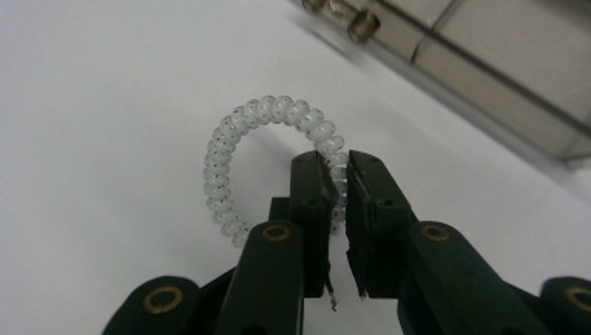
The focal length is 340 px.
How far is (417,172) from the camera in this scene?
0.463 ft

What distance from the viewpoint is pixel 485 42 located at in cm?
14.5

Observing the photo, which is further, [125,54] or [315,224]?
[125,54]

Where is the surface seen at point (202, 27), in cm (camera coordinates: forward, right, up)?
(16.8, -4.6, 7.1)

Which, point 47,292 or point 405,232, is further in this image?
point 47,292

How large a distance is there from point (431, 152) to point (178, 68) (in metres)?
0.13

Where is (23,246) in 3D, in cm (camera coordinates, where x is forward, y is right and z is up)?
(16.4, -13.0, -3.8)

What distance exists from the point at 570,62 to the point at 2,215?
0.894 feet

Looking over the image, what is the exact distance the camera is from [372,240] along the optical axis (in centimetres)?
7.4

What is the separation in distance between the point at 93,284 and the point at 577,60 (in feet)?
0.77

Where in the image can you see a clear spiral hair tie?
(264,161)

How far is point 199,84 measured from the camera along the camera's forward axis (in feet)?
0.54

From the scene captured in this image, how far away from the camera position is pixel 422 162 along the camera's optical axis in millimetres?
142

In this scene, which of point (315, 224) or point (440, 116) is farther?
point (440, 116)

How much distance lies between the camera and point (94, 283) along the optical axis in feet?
0.51

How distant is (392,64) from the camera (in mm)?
150

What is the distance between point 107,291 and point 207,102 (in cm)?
9.7

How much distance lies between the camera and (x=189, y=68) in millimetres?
166
